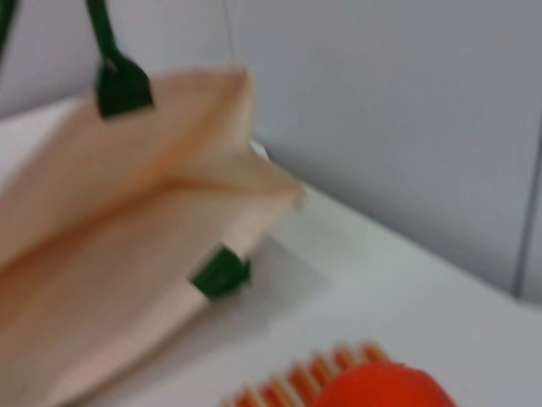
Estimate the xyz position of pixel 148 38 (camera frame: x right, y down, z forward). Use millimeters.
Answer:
(-200, -259, 806)

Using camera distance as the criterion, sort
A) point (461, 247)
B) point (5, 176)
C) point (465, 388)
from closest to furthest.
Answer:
point (465, 388), point (461, 247), point (5, 176)

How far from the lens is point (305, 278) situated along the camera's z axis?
44.9 cm

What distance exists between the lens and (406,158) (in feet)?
1.613

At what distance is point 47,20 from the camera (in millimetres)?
823

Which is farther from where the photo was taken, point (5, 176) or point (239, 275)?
point (5, 176)

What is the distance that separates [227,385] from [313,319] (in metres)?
0.086

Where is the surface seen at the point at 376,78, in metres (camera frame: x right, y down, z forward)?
(0.095, -0.120, 0.489)

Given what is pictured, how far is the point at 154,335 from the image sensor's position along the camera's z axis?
39.3 centimetres

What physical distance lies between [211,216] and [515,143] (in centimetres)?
27.5

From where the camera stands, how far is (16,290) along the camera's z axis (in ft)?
1.470

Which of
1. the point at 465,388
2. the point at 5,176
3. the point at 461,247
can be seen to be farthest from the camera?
the point at 5,176

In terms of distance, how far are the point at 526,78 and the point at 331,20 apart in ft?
0.658

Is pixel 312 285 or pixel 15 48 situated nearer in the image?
pixel 312 285

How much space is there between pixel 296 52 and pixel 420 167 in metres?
0.190

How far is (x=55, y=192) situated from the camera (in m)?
0.457

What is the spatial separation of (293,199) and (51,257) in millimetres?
230

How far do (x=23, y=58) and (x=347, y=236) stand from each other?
626 mm

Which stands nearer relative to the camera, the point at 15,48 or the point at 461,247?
the point at 461,247

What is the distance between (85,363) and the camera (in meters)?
0.377

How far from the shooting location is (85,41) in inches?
34.37

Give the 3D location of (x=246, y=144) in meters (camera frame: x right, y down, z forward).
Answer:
(-0.030, -0.058, 0.492)

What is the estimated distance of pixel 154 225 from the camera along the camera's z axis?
50.6 centimetres
